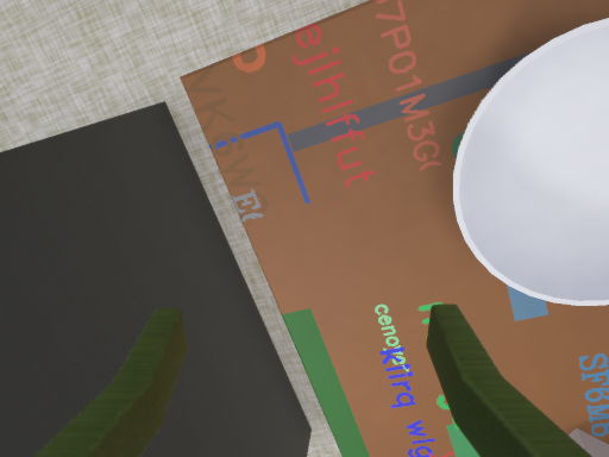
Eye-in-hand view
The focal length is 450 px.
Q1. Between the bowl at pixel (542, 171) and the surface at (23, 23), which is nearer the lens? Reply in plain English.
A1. Closer: the bowl at pixel (542, 171)

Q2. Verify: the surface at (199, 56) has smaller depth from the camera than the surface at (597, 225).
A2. Nope

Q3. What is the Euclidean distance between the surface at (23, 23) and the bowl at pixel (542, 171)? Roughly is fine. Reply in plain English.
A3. About 1.05 m, straight-line.

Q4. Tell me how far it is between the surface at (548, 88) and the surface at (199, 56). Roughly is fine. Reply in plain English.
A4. Roughly 0.79 m.

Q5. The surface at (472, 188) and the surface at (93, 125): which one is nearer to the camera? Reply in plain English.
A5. I'd say the surface at (472, 188).

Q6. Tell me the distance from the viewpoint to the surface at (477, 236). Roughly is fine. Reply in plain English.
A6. I'd estimate 0.24 m.

